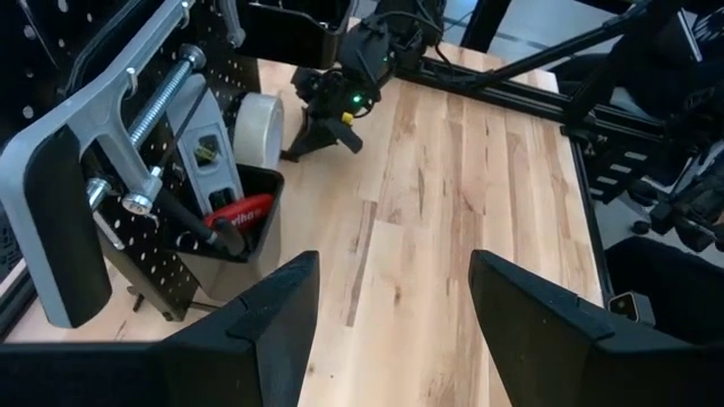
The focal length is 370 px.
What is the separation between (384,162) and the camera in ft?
2.045

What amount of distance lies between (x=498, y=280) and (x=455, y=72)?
771mm

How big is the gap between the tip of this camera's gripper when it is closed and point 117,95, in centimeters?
16.8

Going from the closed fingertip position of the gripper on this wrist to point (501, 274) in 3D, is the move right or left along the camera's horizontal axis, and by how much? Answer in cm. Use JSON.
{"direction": "right", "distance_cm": 2.2}

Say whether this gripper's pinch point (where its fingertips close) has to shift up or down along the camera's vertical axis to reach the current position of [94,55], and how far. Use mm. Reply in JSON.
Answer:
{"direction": "up", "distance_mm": 98}

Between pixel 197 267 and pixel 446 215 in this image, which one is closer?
pixel 197 267

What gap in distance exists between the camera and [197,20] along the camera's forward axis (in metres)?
0.277

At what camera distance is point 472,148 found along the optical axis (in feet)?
2.246

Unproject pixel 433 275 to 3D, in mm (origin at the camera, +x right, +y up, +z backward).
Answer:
(98, -96, -520)

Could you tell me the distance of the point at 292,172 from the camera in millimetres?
573

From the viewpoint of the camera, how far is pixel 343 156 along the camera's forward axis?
0.612m

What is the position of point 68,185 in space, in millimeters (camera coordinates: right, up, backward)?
(-127, 9, -155)

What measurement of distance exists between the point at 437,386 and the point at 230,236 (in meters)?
0.303

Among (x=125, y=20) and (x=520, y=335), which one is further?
(x=125, y=20)

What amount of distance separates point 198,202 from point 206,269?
0.068 metres

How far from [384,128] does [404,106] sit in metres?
0.080

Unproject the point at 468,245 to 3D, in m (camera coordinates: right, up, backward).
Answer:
(0.158, -0.059, -0.560)

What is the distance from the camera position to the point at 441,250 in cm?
54.6

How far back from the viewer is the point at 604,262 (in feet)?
1.943

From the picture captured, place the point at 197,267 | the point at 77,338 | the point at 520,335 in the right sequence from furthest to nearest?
the point at 77,338 → the point at 197,267 → the point at 520,335

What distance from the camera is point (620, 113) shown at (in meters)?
0.814

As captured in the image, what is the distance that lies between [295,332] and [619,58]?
79.9 centimetres

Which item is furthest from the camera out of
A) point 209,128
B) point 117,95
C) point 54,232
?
point 209,128

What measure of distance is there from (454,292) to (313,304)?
0.445 m

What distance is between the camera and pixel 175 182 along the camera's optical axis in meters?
0.289

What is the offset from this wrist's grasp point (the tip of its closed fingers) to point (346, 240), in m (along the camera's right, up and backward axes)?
(-0.036, -0.028, -0.416)

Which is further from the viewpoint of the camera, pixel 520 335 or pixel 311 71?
pixel 311 71
